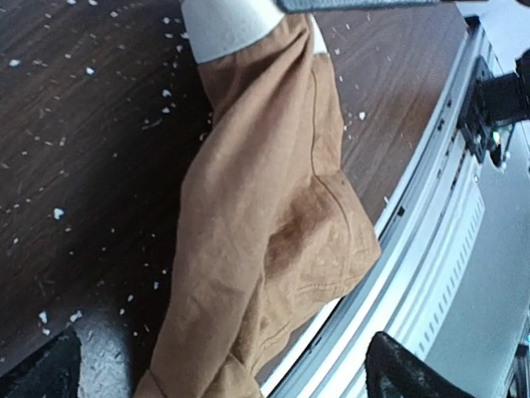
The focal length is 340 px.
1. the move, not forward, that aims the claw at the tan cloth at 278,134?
0.7 inches to the right, 2.2 inches up
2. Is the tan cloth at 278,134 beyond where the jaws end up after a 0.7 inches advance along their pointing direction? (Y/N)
Y
